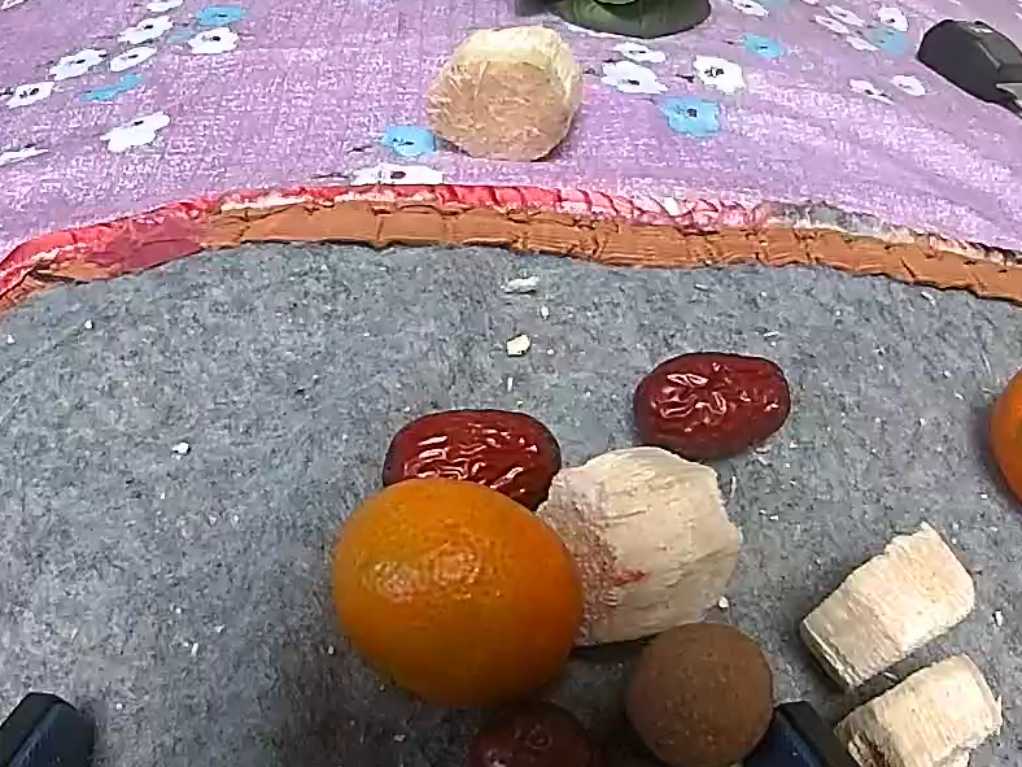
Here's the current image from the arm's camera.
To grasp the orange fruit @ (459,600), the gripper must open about 31 millimetres.
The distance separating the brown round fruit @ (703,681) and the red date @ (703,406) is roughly 53 millimetres.
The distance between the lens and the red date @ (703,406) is 131 millimetres.
